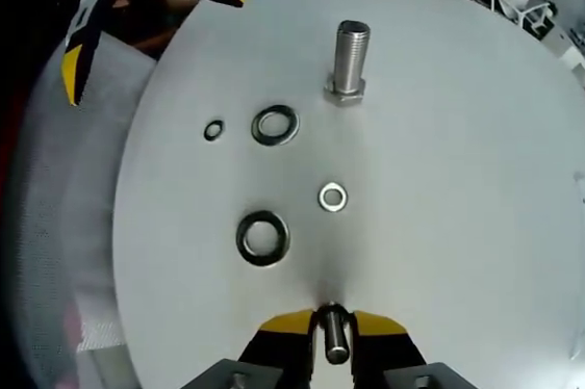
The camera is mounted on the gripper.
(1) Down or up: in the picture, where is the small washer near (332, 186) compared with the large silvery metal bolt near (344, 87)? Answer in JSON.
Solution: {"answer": "down"}
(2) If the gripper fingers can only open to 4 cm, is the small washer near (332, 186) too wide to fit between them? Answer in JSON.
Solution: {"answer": false}
